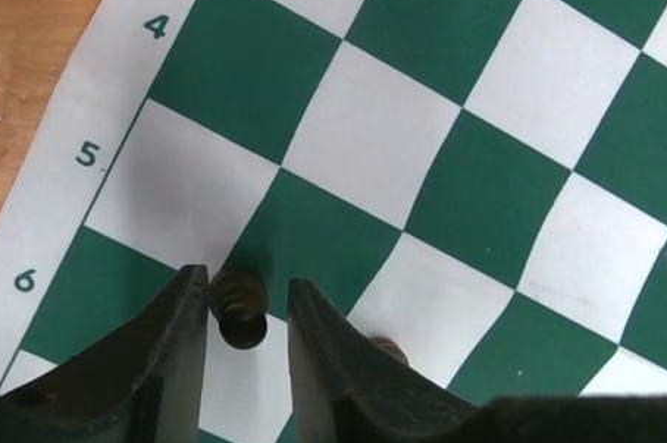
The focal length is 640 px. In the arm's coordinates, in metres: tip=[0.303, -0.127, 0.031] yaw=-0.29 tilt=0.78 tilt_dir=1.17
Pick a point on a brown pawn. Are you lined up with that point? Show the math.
Brown pawn: at (238, 289)
Where the gripper would land if lowered straight down: (241, 278)
Error right in the picture ≈ -0.001 m
Error up in the picture ≈ -0.002 m
Picture right, in the arm's axes = (cos(yaw), sin(yaw)) = (cos(-0.29), sin(-0.29)) = (0.958, -0.286)
Picture up, in the arm's axes = (-sin(yaw), cos(yaw)) = (0.286, 0.958)
Move = error right × picture right + error up × picture up = -0.001 × (0.958, -0.286) + (-0.002) × (0.286, 0.958) = (-0.002, -0.002) m
Goal = tip + move = (0.303, -0.127) + (-0.002, -0.002) = (0.301, -0.129) m
Length of the move = √((-0.002)² + (-0.002)²) = 0.003 m
Lined up (within 0.02 m)? 0.003 < 0.02, so yes
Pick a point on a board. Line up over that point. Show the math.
Board: at (398, 113)
Where the gripper would land if lowered straight down: (241, 278)
Error right in the picture ≈ 0.041 m
Error up in the picture ≈ 0.042 m
Picture right, in the arm's axes = (cos(yaw), sin(yaw)) = (cos(-0.29), sin(-0.29)) = (0.958, -0.286)
Picture up, in the arm's axes = (-sin(yaw), cos(yaw)) = (0.286, 0.958)
Move = error right × picture right + error up × picture up = 0.041 × (0.958, -0.286) + 0.042 × (0.286, 0.958) = (0.051, 0.029) m
Goal = tip + move = (0.303, -0.127) + (0.051, 0.029) = (0.354, -0.098) m
Length of the move = √(0.051² + 0.029²) = 0.059 m
Lined up already (within 0.02 m)? 0.059 ≥ 0.02, so no
